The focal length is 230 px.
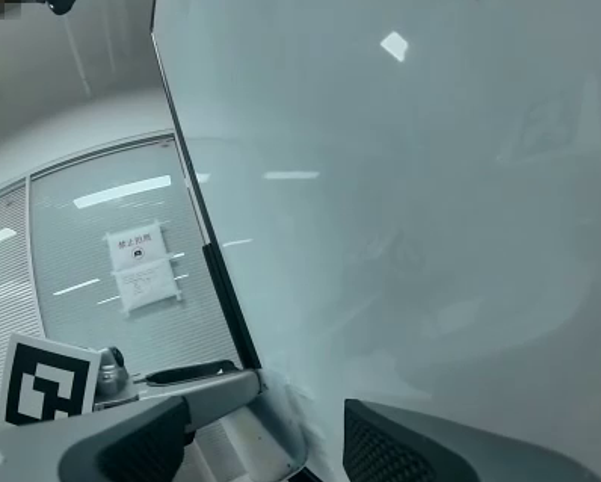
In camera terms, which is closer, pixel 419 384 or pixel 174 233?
pixel 419 384

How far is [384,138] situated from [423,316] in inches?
2.71

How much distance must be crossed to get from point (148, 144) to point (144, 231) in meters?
0.662

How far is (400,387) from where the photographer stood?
3.65 inches

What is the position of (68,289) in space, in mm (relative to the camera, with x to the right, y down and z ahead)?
(-1245, 192, 844)

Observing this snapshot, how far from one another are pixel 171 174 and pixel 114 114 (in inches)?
28.87

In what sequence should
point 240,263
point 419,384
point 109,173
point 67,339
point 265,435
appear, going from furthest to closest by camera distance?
point 109,173
point 67,339
point 240,263
point 265,435
point 419,384

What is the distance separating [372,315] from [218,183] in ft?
0.648

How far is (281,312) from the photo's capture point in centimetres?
17.7

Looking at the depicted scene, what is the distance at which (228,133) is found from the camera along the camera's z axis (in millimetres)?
188

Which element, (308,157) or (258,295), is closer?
(308,157)

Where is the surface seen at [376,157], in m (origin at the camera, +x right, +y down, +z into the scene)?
(0.030, -0.033, 0.090)

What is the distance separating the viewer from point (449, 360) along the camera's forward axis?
2.92 inches

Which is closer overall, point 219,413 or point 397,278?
point 397,278

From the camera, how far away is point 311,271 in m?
0.137

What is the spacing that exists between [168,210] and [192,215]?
5.87 inches

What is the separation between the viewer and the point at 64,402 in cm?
6.5

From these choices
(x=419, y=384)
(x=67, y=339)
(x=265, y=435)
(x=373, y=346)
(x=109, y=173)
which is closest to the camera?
(x=419, y=384)

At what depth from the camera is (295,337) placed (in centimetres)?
16.6

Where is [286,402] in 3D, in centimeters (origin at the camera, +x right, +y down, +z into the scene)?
(-0.9, 14.9, 17.7)

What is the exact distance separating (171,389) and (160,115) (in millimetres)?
1912

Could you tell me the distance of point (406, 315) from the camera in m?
0.089

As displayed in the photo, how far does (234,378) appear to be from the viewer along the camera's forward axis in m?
0.142
